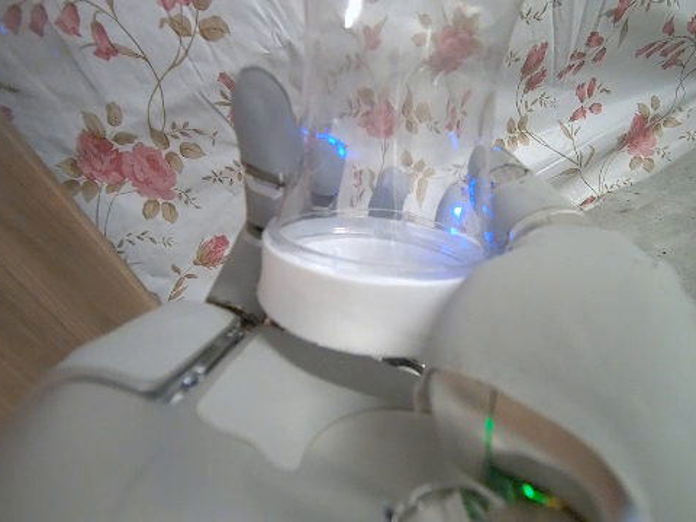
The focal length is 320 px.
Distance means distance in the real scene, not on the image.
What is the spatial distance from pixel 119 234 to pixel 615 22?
2.224 ft

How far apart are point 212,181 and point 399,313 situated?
1.336 ft

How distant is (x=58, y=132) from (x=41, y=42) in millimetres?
76

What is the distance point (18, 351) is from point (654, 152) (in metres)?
0.82

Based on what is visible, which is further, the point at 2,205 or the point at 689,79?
the point at 689,79

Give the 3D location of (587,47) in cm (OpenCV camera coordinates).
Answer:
(32.8, -26.8, 41.5)

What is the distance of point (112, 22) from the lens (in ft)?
1.15

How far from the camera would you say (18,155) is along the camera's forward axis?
33.7 centimetres

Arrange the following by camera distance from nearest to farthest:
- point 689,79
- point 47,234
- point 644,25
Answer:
1. point 47,234
2. point 644,25
3. point 689,79

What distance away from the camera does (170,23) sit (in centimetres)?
35.6

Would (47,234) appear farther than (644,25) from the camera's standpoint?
No

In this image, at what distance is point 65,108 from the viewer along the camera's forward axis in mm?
376

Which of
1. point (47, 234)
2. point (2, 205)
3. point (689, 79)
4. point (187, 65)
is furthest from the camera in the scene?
point (689, 79)

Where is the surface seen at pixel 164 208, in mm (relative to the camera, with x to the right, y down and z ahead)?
(-221, -59, 424)

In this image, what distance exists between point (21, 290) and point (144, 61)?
0.23 m

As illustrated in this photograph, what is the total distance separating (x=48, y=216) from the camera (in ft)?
1.11

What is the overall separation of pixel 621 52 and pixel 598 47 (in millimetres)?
44

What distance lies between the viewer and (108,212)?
41.4cm

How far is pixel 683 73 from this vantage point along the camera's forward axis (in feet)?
1.48

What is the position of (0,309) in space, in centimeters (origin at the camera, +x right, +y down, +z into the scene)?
(-25.1, 3.4, 26.2)

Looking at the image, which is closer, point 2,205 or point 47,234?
point 2,205

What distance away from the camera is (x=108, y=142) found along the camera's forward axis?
1.286ft

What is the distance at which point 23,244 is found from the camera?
11.88 inches
